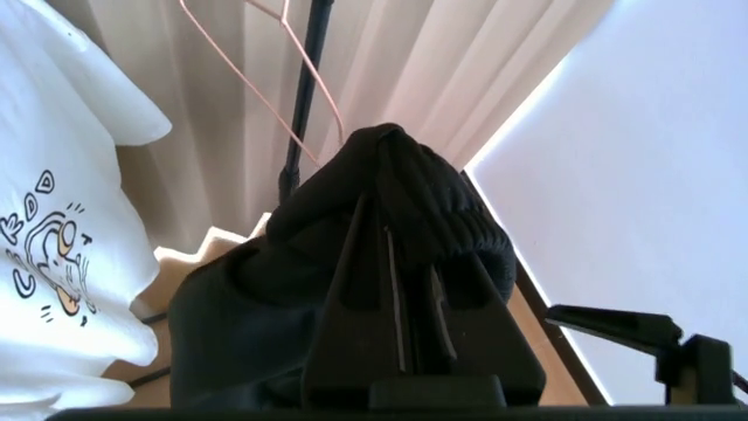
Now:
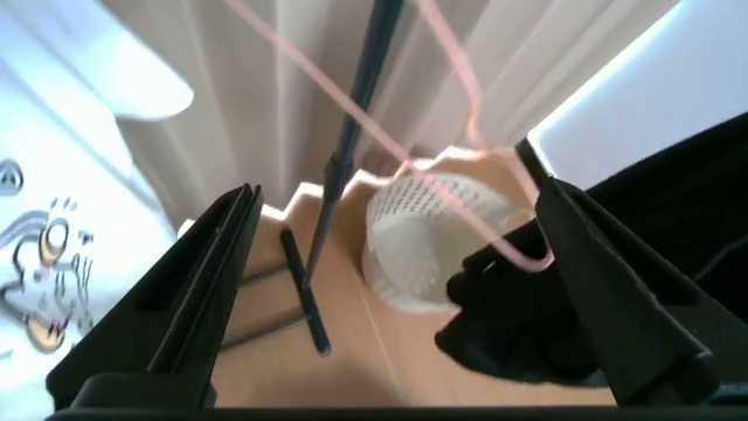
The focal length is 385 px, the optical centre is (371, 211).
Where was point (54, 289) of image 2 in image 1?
[65, 275]
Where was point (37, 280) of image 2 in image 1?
[56, 264]
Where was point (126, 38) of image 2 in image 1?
[130, 82]
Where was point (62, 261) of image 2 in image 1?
[70, 256]
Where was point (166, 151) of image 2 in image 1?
[147, 173]
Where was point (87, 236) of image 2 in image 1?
[87, 238]
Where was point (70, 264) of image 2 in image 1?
[75, 260]
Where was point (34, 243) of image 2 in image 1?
[55, 236]
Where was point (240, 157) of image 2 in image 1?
[207, 181]
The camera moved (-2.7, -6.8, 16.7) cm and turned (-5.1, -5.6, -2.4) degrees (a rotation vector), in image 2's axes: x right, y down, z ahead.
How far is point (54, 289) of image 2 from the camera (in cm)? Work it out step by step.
In image 1: (65, 275)
Lens distortion: small
Without the rotation = (65, 275) rotated by (5.1, 5.6, 2.4) degrees = (123, 226)
Parallax in x = 123 - 54 = 69 px
Pixels from centre = 123 - 371 = -248 px
Depth = (focal length · move right - pixels from centre · move ahead) / parallax = (385 · (-2.7) - (-248) · 16.7) / 69 = (-1039.5 - (-4141.6)) / 69 = 3102.1 / 69 = 45.0 cm
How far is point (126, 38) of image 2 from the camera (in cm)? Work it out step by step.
In image 1: (130, 82)
Lens distortion: small
Without the rotation = (130, 82) rotated by (5.1, 5.6, 2.4) degrees = (178, 42)
Parallax in x = 178 - 126 = 52 px
Pixels from centre = 178 - 371 = -193 px
Depth = (focal length · move right - pixels from centre · move ahead) / parallax = (385 · (-2.7) - (-193) · 16.7) / 52 = (-1039.5 - (-3223.1)) / 52 = 2183.6 / 52 = 42.0 cm
